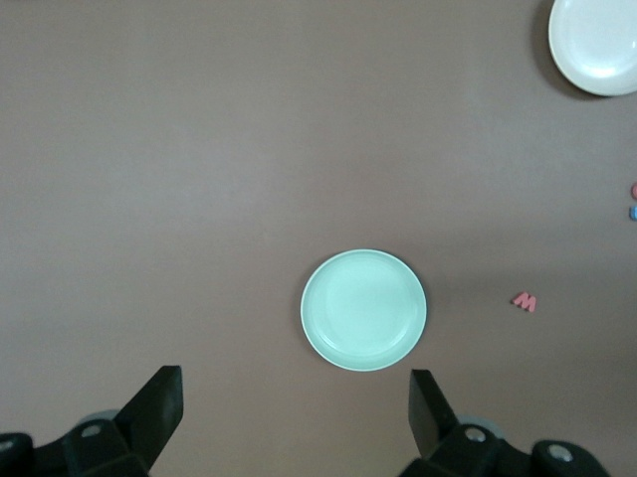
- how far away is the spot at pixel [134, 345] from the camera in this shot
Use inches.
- It's about 26 in away.
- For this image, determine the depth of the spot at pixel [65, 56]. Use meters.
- Around 0.61 m.
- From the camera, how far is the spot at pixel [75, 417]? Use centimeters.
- Its depth is about 67 cm.
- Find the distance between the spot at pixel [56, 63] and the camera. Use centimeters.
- About 61 cm.
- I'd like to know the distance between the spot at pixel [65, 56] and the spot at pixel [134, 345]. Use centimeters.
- I'd say 48 cm.
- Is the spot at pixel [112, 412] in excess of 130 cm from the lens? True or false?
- false
